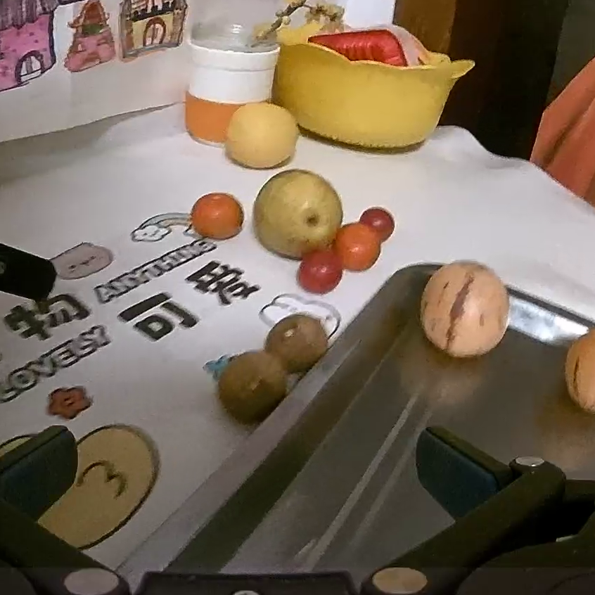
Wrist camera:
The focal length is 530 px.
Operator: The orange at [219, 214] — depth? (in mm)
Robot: 325 mm
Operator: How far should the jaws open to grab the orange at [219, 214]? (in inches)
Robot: 1.3 in
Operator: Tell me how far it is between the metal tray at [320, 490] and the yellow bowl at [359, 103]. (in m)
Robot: 0.365 m
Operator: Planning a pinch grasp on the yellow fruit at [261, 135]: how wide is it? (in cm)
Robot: 5.7 cm
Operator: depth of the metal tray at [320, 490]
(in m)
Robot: 0.190 m
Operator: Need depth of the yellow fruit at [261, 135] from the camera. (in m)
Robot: 0.410 m
